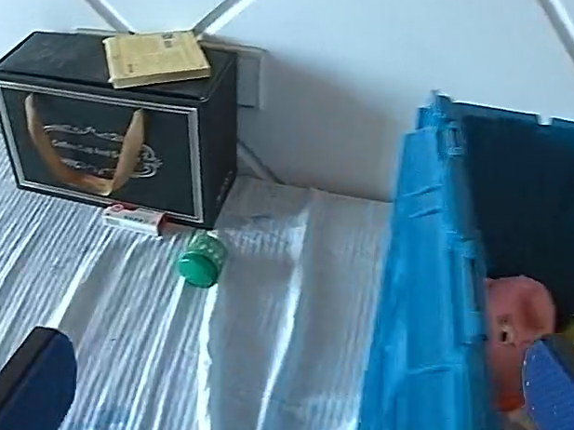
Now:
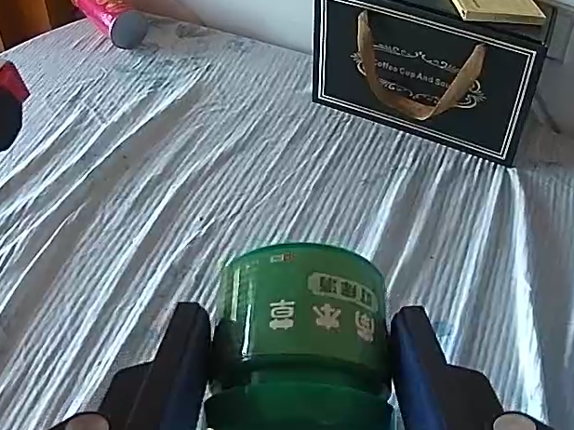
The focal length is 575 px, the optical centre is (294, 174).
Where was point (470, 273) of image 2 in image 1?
[152, 351]
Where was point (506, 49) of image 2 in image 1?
[165, 111]
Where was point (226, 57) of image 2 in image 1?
out of view
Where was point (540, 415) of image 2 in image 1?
out of view
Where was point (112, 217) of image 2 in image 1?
out of view
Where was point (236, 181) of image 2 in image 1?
out of view
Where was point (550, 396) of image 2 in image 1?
out of view
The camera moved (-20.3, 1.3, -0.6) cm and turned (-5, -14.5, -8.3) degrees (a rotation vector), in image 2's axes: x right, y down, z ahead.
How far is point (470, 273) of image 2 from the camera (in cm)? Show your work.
In image 1: (152, 351)
Lens distortion: too large to triangulate
Depth: about 57.6 cm
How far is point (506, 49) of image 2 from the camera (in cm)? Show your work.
In image 1: (165, 111)
Lens distortion: too large to triangulate
Depth: about 58.9 cm
